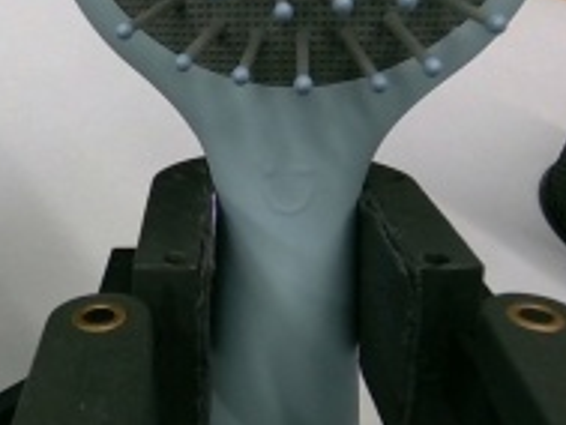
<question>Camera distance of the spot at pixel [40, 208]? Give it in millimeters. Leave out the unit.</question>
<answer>237</answer>
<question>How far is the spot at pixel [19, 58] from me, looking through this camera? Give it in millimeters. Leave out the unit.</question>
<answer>311</answer>
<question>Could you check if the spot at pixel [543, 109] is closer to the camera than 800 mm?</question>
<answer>yes</answer>
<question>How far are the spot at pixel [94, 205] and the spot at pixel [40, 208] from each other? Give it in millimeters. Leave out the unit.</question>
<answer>20</answer>
